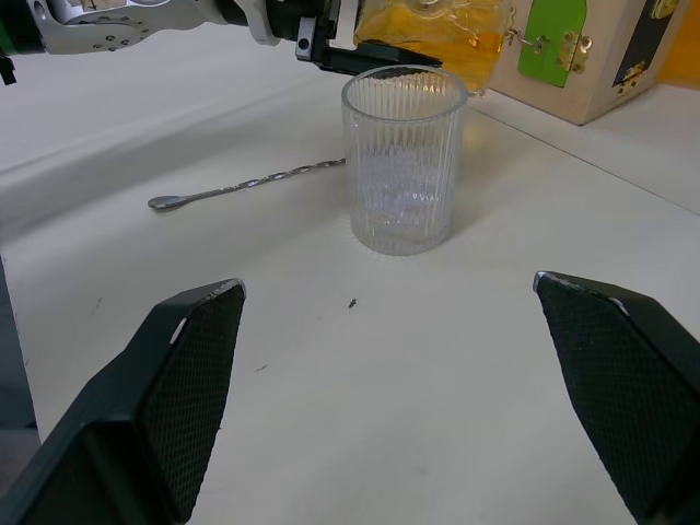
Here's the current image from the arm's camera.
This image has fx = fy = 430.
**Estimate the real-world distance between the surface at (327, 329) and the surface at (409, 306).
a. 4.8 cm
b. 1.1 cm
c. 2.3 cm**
a

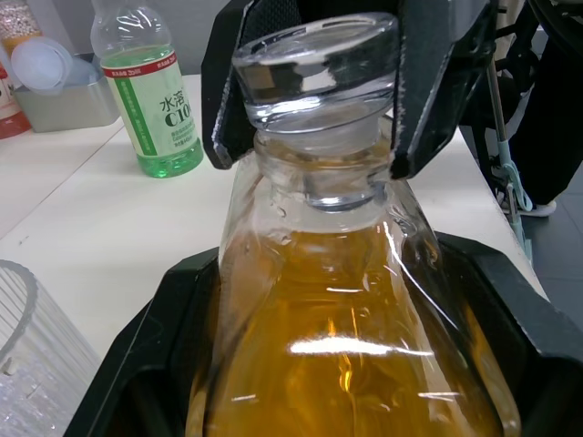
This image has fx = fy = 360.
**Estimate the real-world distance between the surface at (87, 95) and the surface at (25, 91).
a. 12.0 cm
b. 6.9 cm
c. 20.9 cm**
b

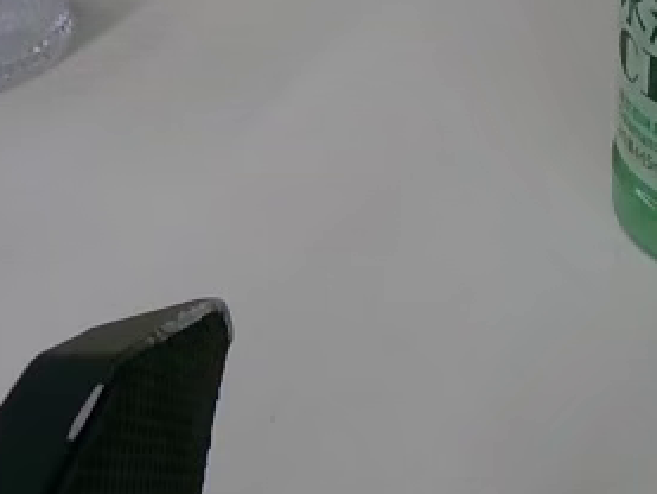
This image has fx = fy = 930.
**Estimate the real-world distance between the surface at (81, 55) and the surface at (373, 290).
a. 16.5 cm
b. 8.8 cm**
a

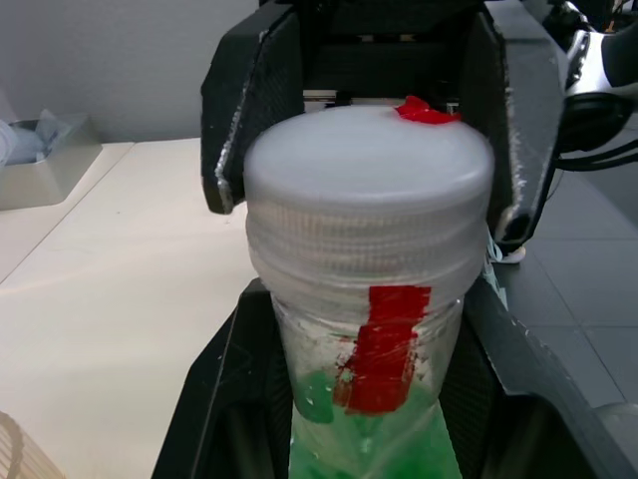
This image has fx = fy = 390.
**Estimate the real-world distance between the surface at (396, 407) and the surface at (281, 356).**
2.1 cm

